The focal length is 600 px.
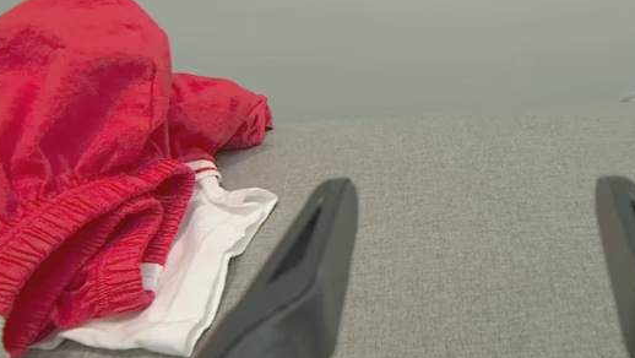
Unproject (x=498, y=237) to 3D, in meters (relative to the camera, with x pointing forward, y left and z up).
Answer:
(0.296, -0.090, -0.030)

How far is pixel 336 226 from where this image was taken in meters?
0.097

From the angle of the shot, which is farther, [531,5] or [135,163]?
[531,5]

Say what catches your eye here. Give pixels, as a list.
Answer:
- bunched stretchy band (75, 237)

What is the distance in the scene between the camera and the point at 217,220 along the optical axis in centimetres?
34.6

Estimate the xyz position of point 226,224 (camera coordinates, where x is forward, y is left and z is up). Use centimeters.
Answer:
(33.7, 4.4, -2.3)

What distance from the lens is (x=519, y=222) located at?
30.4cm

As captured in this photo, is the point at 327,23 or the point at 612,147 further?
the point at 327,23

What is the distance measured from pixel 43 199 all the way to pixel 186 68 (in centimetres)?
49.3

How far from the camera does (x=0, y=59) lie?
0.325 metres

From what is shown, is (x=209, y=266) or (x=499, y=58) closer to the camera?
(x=209, y=266)

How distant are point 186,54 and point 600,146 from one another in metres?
0.530

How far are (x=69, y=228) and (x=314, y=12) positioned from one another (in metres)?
0.480

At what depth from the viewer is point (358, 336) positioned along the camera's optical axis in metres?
0.260

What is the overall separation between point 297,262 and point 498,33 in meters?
0.661

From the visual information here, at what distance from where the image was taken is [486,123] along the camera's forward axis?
42.9 cm

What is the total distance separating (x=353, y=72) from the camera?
74.5cm

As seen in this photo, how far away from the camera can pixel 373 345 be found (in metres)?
0.255
